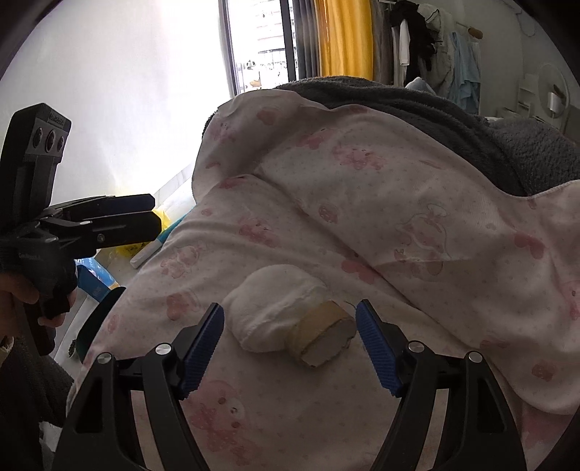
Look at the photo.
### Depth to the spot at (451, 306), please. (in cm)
14.1 cm.

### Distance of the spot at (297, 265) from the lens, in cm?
21.2 cm.

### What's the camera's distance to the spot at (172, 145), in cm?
125.7 cm.

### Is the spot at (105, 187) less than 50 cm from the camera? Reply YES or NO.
NO.

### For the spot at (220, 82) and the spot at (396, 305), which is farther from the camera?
The spot at (220, 82).

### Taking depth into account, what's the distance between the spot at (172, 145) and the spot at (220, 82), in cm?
92.5 cm.

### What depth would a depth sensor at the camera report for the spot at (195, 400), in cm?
11.5 cm.

